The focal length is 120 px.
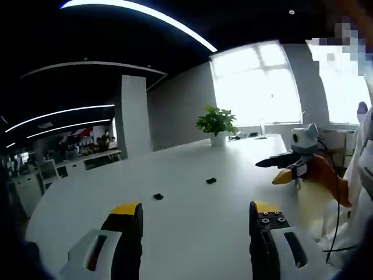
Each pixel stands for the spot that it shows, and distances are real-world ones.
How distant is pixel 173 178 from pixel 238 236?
0.325 m

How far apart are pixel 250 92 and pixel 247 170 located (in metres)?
2.260

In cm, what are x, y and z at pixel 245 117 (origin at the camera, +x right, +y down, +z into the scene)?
(107.9, -58.9, 227.5)

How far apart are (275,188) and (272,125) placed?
2.126m

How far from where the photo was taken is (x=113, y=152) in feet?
7.028

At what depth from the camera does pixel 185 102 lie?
2.940m

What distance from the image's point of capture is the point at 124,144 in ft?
8.764

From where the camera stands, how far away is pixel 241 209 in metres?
0.214

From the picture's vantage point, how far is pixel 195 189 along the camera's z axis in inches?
13.41

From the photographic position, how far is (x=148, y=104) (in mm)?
3827

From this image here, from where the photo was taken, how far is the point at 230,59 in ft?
6.990

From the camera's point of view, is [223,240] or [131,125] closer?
[223,240]

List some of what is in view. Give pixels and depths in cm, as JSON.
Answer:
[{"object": "potted plant", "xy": [216, 123], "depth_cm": 102.8}]

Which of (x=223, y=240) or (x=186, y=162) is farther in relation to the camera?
(x=186, y=162)

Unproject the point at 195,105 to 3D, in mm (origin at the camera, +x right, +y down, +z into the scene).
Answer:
(82, -973, 2787)

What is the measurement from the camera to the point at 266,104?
1.952m

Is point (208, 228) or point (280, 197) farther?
point (280, 197)

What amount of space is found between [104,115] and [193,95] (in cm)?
405.5
